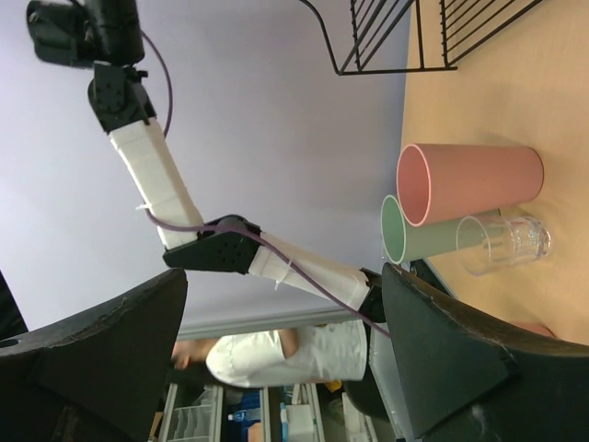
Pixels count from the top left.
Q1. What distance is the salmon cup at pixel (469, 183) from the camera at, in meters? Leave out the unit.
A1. 0.343

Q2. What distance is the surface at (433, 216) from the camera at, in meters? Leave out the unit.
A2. 0.354

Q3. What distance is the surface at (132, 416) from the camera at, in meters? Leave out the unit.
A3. 0.099

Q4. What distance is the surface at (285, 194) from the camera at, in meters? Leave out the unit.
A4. 0.811

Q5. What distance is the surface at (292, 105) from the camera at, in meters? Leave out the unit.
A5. 0.716

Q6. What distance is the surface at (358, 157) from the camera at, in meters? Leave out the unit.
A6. 0.786

